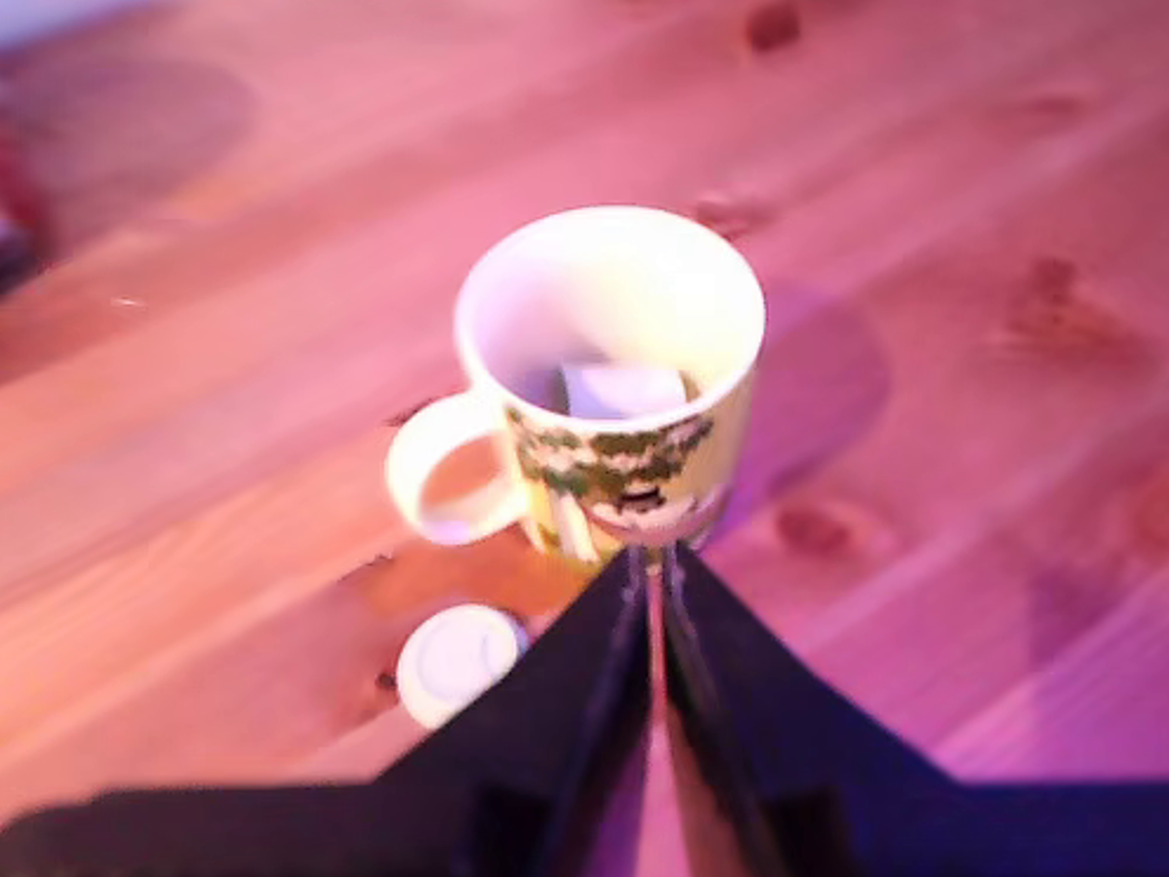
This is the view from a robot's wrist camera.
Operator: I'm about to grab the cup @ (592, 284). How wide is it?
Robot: 74 mm
